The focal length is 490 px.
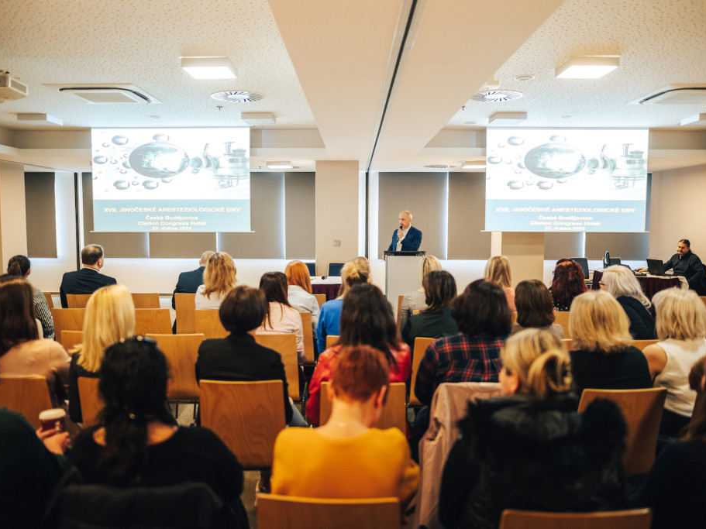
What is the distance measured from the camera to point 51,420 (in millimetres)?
1742

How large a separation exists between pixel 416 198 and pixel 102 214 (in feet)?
20.7

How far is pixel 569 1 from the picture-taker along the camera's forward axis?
10.8ft

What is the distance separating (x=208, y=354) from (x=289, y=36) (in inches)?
75.4

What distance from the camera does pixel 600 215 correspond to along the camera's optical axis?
7335 mm

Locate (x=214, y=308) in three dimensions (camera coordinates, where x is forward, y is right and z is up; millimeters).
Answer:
(4244, -1209, -384)

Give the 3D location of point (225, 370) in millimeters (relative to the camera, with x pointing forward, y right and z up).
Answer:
(2364, -620, -514)

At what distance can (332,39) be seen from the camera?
116 inches

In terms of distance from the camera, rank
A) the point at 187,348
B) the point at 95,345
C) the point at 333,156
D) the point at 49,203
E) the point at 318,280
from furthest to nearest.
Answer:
the point at 49,203 → the point at 333,156 → the point at 318,280 → the point at 187,348 → the point at 95,345

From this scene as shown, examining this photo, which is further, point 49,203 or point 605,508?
point 49,203

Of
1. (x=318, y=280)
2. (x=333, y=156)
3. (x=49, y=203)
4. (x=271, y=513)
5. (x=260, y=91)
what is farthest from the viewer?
(x=49, y=203)

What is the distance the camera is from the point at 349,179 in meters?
8.60

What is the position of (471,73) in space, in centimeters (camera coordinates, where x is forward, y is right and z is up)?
(359, 86, 139)

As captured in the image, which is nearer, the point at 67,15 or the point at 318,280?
the point at 67,15

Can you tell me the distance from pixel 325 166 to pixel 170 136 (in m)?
2.62

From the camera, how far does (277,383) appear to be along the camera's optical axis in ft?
7.20

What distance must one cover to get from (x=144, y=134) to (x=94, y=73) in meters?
2.32

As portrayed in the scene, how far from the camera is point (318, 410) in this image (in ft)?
7.91

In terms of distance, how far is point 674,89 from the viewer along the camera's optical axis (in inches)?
209

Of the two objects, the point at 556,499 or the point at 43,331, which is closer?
the point at 556,499

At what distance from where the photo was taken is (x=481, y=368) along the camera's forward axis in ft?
7.20

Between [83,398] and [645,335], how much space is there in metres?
3.57

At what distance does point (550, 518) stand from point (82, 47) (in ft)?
15.7
